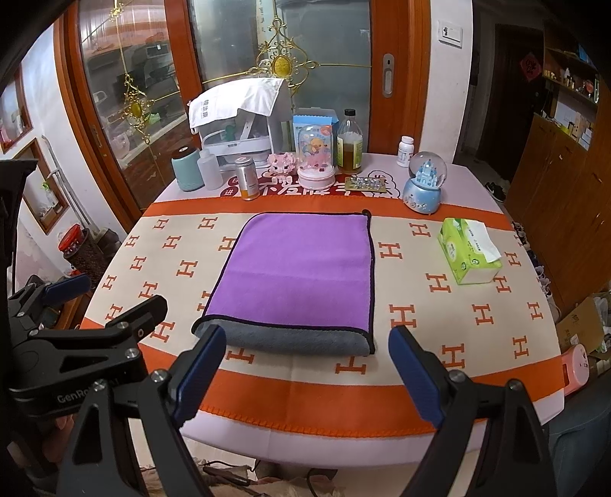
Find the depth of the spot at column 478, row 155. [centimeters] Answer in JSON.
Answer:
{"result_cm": 246.5}
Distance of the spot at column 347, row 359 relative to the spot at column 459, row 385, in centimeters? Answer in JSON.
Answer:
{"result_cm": 28.0}
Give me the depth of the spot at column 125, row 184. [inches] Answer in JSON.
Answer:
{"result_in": 39.5}
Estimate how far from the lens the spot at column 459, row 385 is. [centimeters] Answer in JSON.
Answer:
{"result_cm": 7.1}
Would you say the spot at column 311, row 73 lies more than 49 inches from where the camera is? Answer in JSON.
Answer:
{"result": false}
